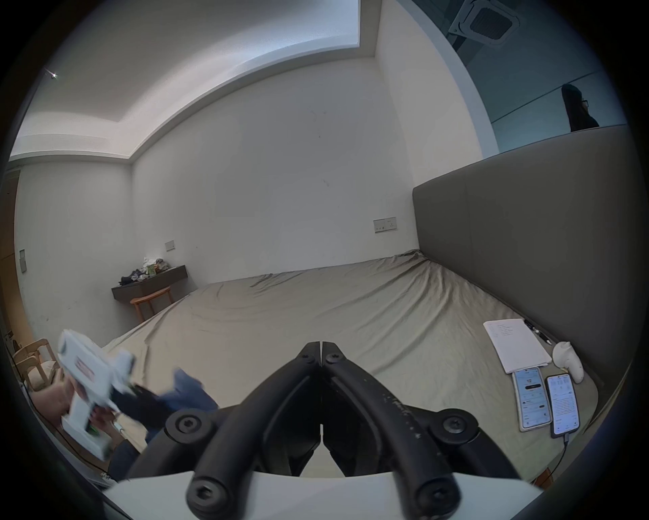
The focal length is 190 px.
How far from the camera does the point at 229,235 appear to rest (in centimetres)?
158.9

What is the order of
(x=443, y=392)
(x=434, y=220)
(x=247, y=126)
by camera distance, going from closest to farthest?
(x=443, y=392) → (x=434, y=220) → (x=247, y=126)

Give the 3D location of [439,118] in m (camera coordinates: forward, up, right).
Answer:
(0.694, 0.732, 0.591)

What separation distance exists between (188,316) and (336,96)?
1.96 meters

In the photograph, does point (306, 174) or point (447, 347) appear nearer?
point (447, 347)

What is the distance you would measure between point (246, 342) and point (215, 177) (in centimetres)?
154.6

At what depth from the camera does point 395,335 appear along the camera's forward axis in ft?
1.74

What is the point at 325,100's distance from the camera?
1.24 metres

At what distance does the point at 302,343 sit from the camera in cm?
58.7

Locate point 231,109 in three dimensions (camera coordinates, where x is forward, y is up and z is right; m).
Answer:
(1.320, 1.451, -0.893)

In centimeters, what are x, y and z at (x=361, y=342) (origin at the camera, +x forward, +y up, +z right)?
(53.9, -24.8, 11.0)

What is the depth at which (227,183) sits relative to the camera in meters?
1.49

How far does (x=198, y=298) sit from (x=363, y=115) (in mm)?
1953

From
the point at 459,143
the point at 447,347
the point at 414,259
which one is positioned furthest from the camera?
the point at 414,259

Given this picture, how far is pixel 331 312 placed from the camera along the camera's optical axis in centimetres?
76.5

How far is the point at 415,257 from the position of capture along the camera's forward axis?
128.0 cm

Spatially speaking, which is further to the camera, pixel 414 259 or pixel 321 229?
pixel 321 229

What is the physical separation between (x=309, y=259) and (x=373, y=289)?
753 mm

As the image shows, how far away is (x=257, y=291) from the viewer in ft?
3.96

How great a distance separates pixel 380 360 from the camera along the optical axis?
0.45 metres

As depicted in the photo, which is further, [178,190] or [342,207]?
[178,190]

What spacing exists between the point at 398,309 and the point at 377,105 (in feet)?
5.09

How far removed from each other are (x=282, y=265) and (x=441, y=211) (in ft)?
4.08
